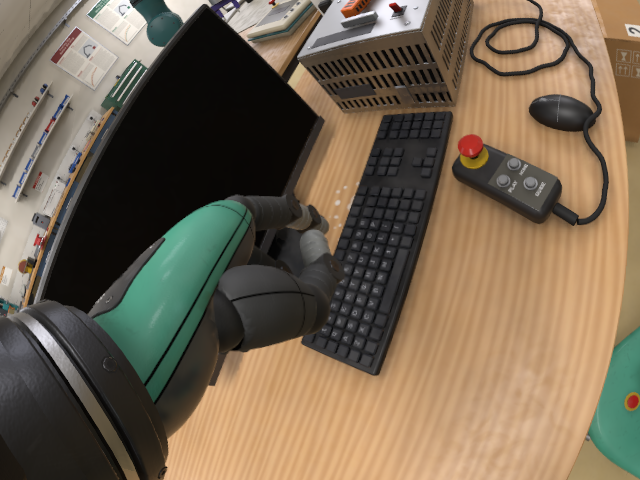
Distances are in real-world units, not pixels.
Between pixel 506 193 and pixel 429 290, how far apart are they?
0.166 m

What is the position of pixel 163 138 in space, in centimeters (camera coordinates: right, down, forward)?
(-21.0, -13.6, 38.9)

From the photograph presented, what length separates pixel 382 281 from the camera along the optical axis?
445 millimetres

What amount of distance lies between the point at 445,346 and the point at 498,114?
0.376m

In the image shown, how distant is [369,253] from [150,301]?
1.371 feet

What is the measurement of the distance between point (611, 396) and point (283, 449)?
2.530 feet

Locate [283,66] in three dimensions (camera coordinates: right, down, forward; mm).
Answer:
(-121, -574, 972)

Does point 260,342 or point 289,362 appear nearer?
point 260,342

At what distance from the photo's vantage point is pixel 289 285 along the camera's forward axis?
0.112 m

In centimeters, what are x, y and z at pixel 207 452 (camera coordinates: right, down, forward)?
(-22.2, 42.0, 52.4)

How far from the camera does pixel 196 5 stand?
4.207m

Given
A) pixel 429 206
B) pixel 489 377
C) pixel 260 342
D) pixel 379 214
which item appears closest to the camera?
pixel 260 342

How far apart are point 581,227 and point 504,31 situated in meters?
0.456

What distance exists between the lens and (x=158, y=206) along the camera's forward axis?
0.402 metres

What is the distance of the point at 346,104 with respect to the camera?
63.7 cm

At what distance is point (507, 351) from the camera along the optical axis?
33.2cm

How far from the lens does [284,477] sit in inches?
16.55

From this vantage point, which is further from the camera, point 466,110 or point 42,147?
point 42,147

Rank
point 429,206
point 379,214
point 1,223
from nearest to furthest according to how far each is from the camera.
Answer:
point 429,206 < point 379,214 < point 1,223

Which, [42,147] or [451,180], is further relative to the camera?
[42,147]

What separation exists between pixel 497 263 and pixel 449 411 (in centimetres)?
19.8

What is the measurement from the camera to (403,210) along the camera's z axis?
478mm

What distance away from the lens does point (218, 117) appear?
0.446 m
